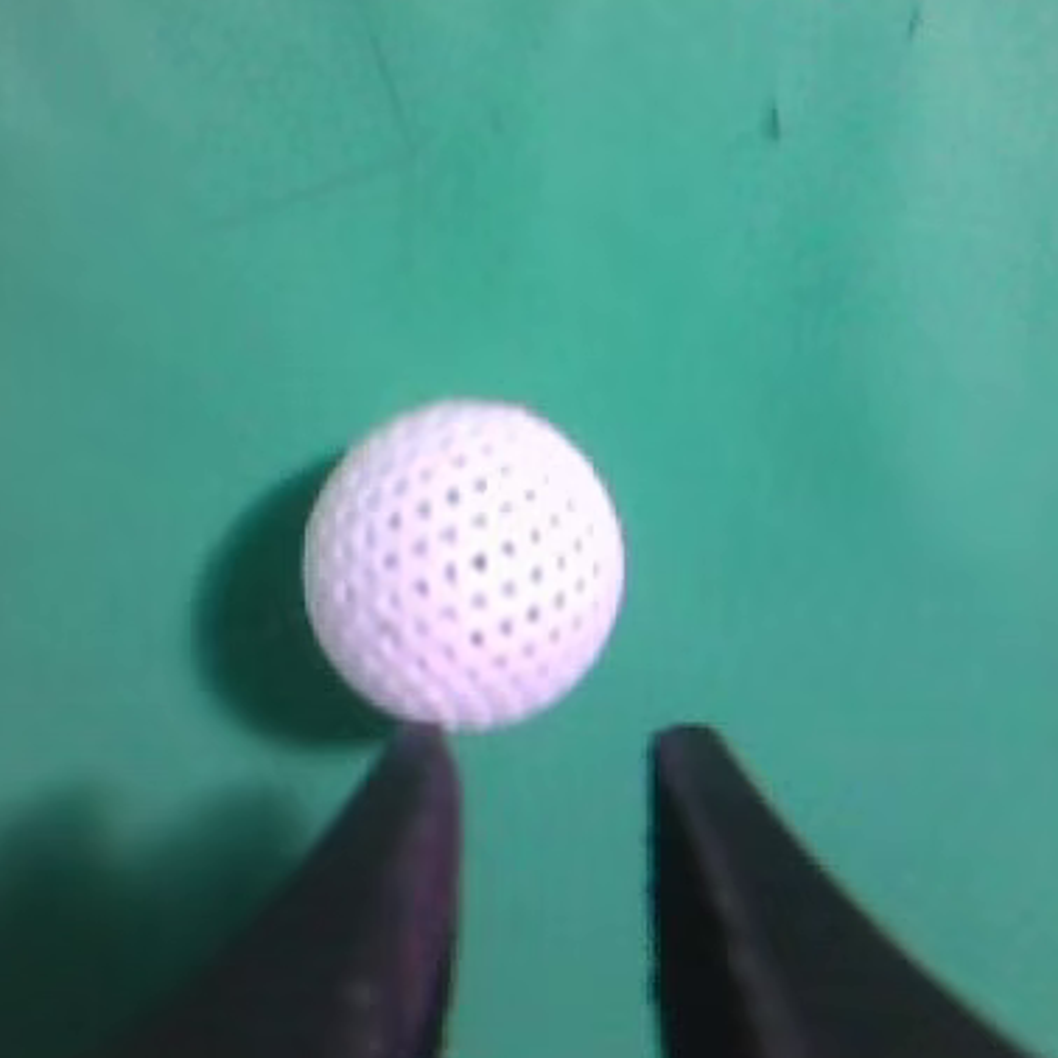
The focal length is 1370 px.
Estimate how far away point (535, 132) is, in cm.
18.8
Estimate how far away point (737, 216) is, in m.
0.189
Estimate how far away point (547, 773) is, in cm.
20.2
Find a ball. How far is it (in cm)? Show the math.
Location: (466, 535)
Opposite edges: (463, 401), (463, 729)
Apparent span = 729 - 401 = 328 px
Actual span ~ 4.0 cm
Depth = focal length * actual span / apparent span = 1370 * 4.0 / 328 = 16.7 cm
